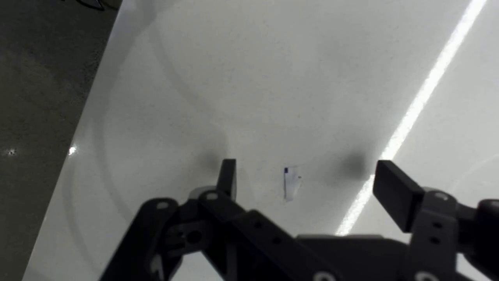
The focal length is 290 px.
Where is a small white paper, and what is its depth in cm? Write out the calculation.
Location: (291, 184)
Edge pixels: (292, 166), (292, 200)
Size in pixels = 200 - 166 = 34 px
Physical size: about 2.2 cm
Distance = focal length * physical size / size in pixels = 290 * 2.2 / 34 = 18.8 cm
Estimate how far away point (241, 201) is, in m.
0.177
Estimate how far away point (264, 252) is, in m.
0.081
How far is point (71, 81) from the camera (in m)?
1.044
